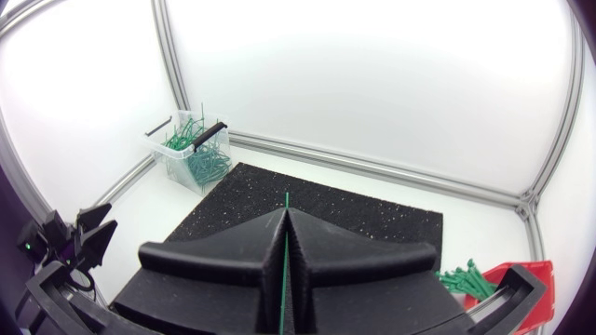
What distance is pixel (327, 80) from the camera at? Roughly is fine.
505 millimetres

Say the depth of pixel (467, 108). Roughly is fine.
360 millimetres

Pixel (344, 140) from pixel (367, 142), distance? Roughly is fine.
68 millimetres

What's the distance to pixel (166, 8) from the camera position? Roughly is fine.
554 millimetres

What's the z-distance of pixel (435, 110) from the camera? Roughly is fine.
409 millimetres

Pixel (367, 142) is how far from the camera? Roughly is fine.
558 millimetres

